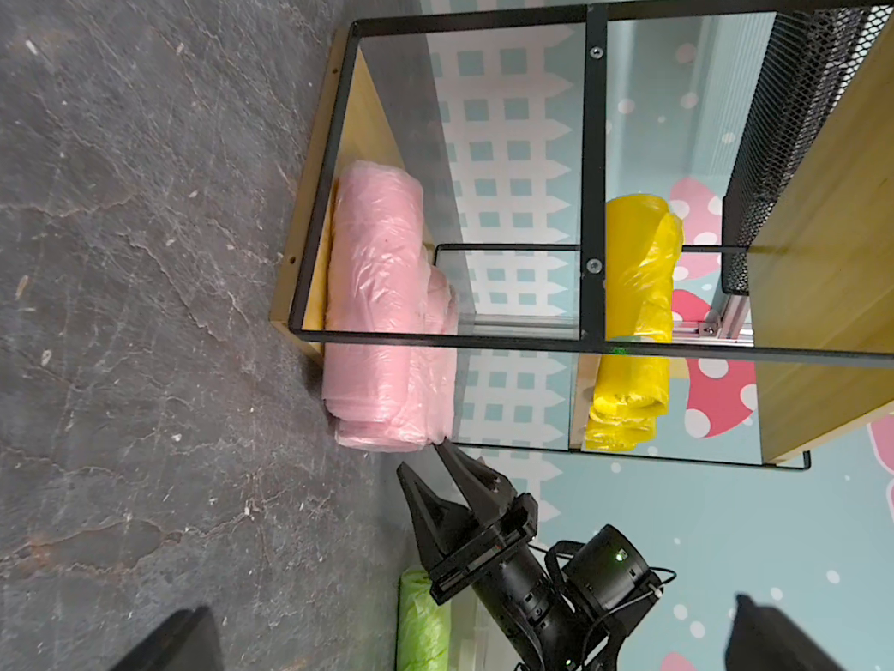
<question>If this image were split down the middle into two tiles, which tile would lack the yellow trash-bag roll at (643, 226), right or left?
[A] left
[B] right</question>
<answer>[A]</answer>
<question>If I stand where the camera is, which way do I move my hand to go from the pale pink roll at (381, 266) to the yellow trash-bag roll at (643, 226), right or left?
[A] left
[B] right</question>
<answer>[B]</answer>
